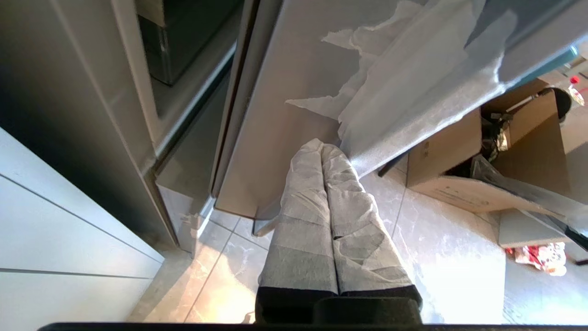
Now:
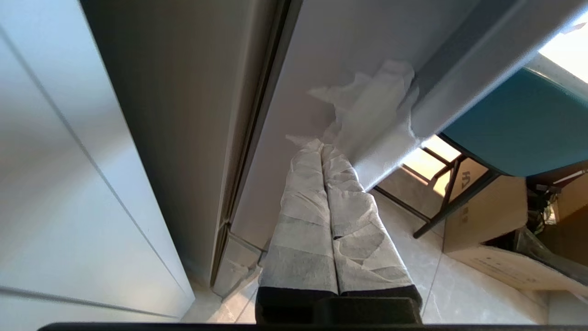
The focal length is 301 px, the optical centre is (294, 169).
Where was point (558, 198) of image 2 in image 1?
[510, 125]
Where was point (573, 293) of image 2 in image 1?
[520, 209]
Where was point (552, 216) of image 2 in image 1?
[504, 142]
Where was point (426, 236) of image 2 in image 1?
[390, 173]
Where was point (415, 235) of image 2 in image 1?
[380, 174]
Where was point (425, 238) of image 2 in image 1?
[389, 175]
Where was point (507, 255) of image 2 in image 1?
[464, 183]
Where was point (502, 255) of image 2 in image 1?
[459, 183]
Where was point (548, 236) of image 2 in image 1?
[500, 161]
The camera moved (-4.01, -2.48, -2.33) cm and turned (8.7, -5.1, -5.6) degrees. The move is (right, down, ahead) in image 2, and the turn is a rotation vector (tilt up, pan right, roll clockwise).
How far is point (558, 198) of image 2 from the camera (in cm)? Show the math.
Match in image 1: (510, 125)
Lens distortion: small
Without the rotation = (510, 125) rotated by (-8.7, 5.1, 5.6) degrees = (553, 193)
Disparity in x = 553 - 558 = -5 px, too small to triangulate
Estimated depth ~ 125.2 cm
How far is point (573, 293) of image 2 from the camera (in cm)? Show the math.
Match in image 1: (520, 209)
Lens distortion: small
Without the rotation = (520, 209) rotated by (-8.7, 5.1, 5.6) degrees = (567, 288)
Disparity in x = 567 - 573 = -6 px, too small to triangulate
Estimated depth ~ 116.2 cm
